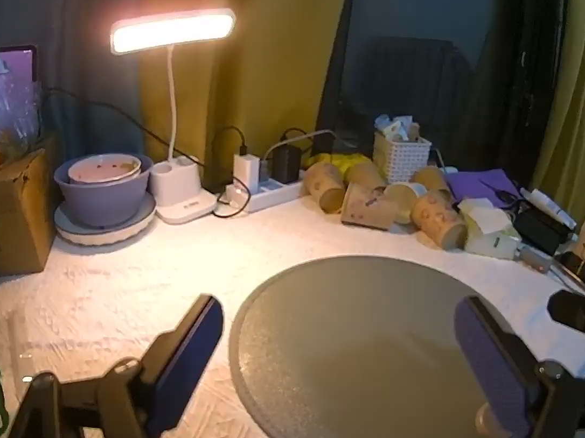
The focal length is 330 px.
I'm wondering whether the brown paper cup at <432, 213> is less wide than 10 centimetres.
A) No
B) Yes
B
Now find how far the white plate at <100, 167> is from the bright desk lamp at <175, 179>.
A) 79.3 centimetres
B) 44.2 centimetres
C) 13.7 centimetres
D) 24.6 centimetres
C
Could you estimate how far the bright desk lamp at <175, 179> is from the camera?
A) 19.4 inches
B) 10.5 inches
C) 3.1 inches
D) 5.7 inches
A
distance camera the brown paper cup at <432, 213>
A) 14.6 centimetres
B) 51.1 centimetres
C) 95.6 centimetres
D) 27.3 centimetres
B
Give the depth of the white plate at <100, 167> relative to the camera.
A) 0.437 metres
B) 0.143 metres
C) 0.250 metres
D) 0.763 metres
A
